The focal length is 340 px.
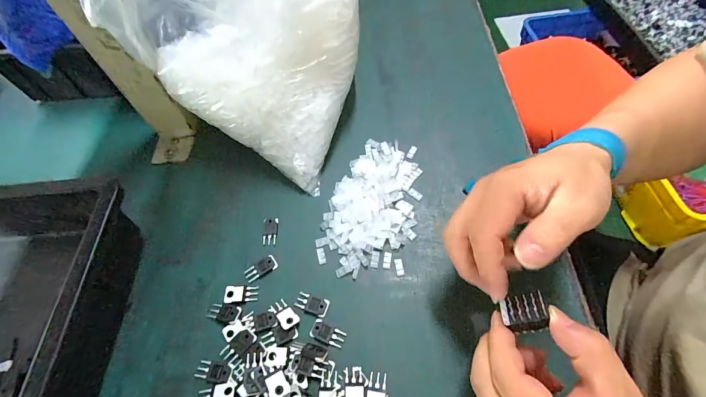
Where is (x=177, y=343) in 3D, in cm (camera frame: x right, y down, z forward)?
(-15.8, 13.1, 30.4)

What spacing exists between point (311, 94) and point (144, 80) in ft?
0.638

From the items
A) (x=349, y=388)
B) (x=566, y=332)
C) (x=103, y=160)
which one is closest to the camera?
(x=566, y=332)

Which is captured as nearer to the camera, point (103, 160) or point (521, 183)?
point (521, 183)

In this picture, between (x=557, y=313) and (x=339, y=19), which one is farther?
(x=339, y=19)

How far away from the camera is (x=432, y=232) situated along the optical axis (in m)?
0.340

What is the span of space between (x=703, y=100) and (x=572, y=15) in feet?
4.652

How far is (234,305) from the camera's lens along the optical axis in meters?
0.313

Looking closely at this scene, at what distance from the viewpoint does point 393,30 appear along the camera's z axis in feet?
3.342

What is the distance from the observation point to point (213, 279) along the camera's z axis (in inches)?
13.10

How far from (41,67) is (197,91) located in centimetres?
26.0

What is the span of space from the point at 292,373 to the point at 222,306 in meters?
0.092

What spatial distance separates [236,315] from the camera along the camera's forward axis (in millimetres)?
308

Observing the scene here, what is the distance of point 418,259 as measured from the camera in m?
0.325

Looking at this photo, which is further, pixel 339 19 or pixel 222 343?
pixel 339 19

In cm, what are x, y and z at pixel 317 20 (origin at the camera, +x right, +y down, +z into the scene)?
(-3.5, -17.8, 33.7)

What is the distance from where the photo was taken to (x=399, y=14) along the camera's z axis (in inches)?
38.53

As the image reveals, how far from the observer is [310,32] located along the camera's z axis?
338 millimetres

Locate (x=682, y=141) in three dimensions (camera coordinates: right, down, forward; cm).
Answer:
(28.2, -4.9, 29.0)

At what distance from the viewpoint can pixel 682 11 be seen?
1289 mm

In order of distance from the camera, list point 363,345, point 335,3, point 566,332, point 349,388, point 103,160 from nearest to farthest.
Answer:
point 566,332 < point 349,388 < point 363,345 < point 335,3 < point 103,160

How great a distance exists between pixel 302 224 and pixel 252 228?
0.178ft

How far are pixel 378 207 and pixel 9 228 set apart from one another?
1.346ft
